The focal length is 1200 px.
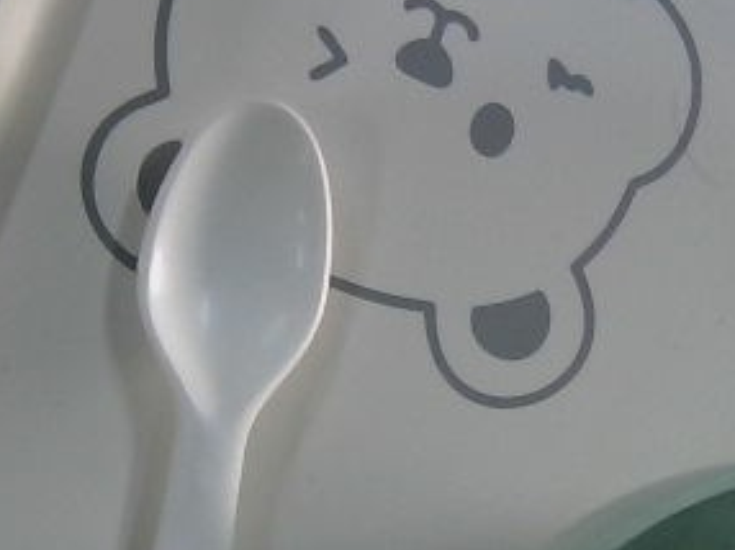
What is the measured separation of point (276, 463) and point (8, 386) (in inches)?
1.92

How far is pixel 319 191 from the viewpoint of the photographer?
0.21 meters

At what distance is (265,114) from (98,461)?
68 millimetres

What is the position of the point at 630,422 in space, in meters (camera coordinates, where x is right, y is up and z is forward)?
(0.053, -0.030, 0.237)

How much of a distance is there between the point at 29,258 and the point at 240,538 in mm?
62

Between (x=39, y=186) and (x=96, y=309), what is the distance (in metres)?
0.02

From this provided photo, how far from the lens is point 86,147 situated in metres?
0.21

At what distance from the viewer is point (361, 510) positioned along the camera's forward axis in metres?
0.22

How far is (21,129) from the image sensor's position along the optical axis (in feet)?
0.69

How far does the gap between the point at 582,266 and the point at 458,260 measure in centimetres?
2.6

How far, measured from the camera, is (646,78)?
0.24 meters

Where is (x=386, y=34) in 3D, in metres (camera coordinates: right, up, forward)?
(0.004, 0.045, 0.227)

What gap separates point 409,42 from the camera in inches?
8.98

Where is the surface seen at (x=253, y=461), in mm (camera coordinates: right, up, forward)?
(-21, -34, 219)

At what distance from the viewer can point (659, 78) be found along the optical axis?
0.24 m

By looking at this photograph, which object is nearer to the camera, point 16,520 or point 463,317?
point 16,520

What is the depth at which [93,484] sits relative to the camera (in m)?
0.21

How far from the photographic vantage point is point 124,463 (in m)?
0.21

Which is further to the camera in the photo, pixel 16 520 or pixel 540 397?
pixel 540 397
